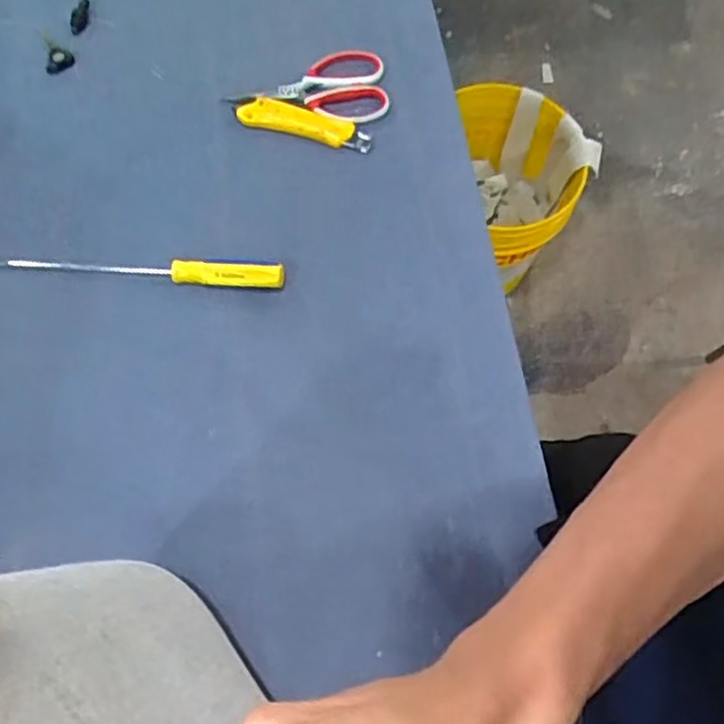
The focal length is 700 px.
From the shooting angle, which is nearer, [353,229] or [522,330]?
[353,229]

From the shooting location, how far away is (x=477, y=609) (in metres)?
0.637

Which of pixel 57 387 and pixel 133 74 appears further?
pixel 133 74

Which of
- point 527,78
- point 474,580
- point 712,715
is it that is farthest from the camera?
point 527,78

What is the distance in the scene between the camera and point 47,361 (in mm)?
703

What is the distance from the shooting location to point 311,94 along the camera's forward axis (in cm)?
82.5

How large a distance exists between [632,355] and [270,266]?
3.661ft

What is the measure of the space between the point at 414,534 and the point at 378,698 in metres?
0.390

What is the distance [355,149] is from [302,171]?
0.218ft

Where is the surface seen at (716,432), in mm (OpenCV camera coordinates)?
(158, 32, 312)

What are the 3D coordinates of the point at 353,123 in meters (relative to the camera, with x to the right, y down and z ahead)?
(-0.010, -0.276, 0.799)

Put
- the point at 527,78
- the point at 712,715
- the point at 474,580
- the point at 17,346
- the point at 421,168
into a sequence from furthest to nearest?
the point at 527,78, the point at 421,168, the point at 17,346, the point at 474,580, the point at 712,715

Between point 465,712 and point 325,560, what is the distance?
1.287 ft

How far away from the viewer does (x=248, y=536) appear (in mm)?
631

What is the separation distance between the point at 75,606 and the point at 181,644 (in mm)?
104

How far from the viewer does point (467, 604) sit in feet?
2.094

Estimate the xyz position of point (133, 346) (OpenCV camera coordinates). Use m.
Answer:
(-0.231, -0.016, 0.706)

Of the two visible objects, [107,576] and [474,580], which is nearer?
[107,576]

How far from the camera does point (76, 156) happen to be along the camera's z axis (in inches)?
31.72

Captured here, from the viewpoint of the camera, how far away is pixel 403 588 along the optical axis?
25.00 inches

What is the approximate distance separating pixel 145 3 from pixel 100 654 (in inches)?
32.69

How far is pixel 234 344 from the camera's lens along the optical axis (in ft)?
2.313

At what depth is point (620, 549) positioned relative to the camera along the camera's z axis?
0.286m
